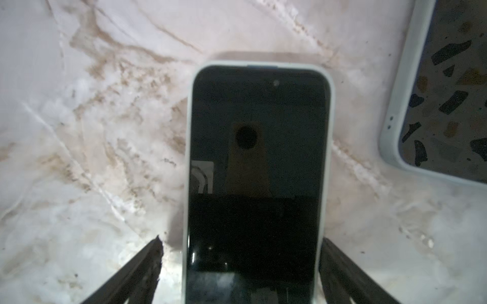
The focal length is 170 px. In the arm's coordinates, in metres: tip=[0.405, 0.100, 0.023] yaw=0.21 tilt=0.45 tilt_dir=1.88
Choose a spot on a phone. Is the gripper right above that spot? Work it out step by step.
Phone: pixel (258, 158)
Going straight down, the gripper lands at: (238, 247)
Error right in the image ≈ 0.011 m
Error up in the image ≈ 0.047 m
Image right, in the arm's axes = (cos(yaw), sin(yaw)) = (cos(0.21), sin(0.21)) = (0.978, 0.208)
Image up, in the arm's axes = (-sin(yaw), cos(yaw)) = (-0.208, 0.978)
Move = error right × image right + error up × image up = 0.011 × (0.978, 0.208) + 0.047 × (-0.208, 0.978) = (0.001, 0.048) m
New position = tip + move = (0.405, 0.100) + (0.001, 0.048) = (0.406, 0.148) m
Length of the move = √(0.001² + 0.048²) = 0.048 m
Lined up (within 0.02 m)? 0.048 ≥ 0.02, so no
